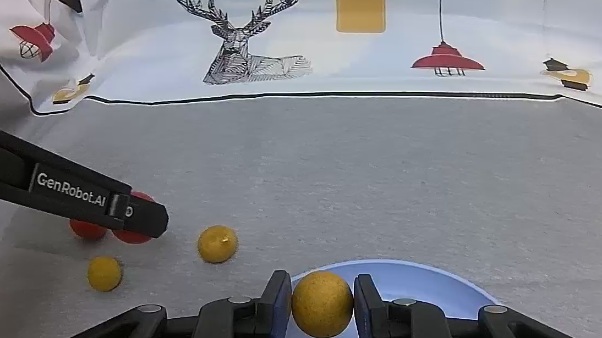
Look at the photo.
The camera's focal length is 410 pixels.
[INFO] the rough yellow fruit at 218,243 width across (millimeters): 29
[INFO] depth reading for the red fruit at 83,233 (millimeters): 302
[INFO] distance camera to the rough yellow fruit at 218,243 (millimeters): 287
